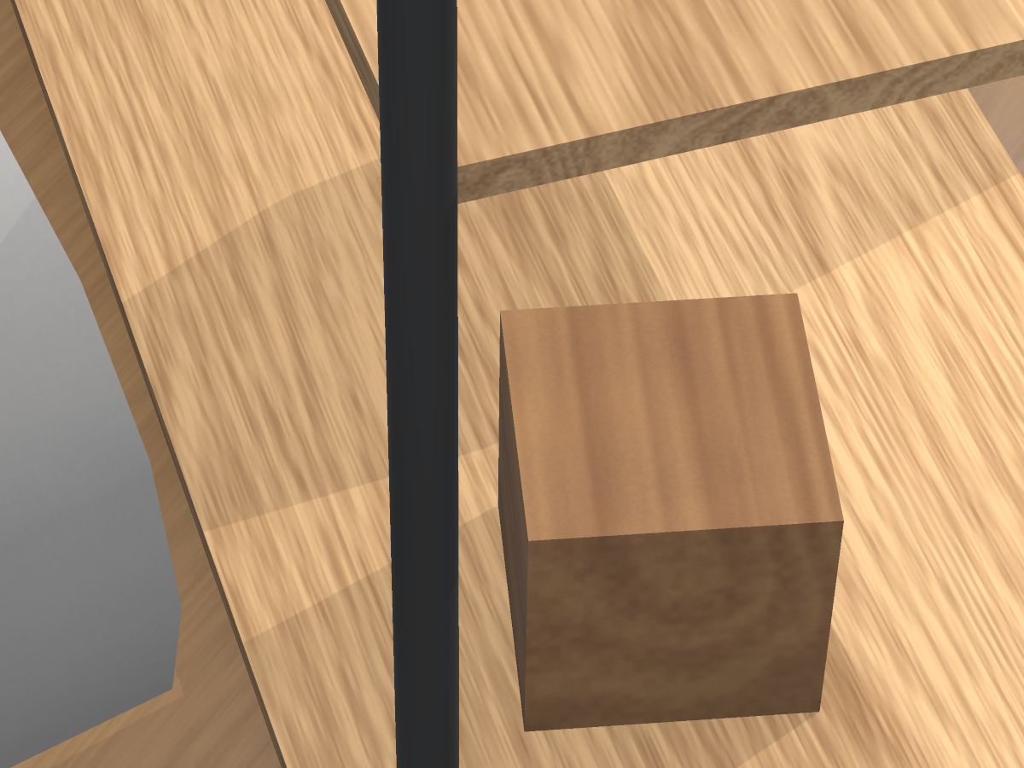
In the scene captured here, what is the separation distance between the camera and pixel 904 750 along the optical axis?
0.611 metres

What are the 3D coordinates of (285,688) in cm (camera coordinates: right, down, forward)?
(-4.1, 5.6, 61.9)

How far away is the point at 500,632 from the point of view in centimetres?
62.9

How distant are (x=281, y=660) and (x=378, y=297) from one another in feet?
0.308

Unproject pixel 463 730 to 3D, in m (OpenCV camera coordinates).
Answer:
(-0.009, 0.063, 0.613)

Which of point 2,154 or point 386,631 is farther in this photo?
point 386,631

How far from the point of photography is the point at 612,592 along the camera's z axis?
1.922 ft

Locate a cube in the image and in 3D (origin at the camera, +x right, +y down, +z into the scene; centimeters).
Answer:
(666,511), at (2.6, 2.2, 57.8)

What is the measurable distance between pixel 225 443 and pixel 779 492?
12.9cm

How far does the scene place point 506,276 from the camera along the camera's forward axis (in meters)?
0.691

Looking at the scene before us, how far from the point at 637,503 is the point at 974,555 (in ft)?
0.303

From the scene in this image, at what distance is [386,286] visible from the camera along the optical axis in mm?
395

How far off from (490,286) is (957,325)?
9.5cm

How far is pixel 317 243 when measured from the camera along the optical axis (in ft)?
2.285

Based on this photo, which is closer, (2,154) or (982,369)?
(2,154)

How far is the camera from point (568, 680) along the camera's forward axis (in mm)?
603

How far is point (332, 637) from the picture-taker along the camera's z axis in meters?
0.627

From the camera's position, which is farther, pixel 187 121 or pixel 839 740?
pixel 187 121
